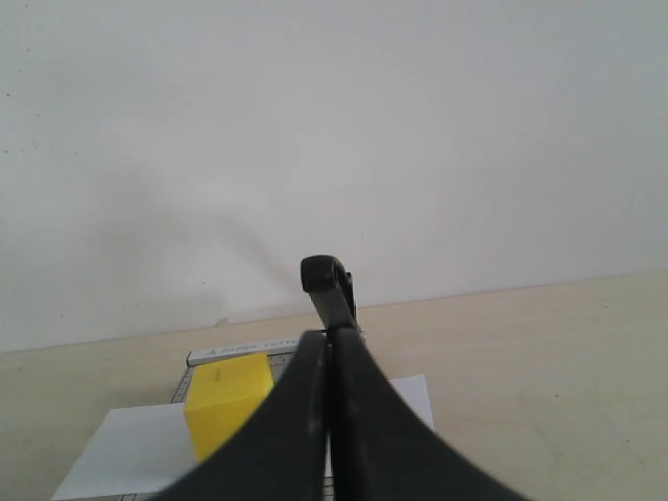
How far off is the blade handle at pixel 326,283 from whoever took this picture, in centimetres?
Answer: approx. 25.0 cm
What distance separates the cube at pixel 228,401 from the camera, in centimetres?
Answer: approx. 37.4 cm
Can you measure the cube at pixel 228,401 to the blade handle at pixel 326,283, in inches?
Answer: approx. 6.8 in
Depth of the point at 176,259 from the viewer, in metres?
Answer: approx. 0.682 m
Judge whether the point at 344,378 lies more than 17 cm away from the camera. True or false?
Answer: false
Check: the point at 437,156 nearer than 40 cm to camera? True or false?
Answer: false
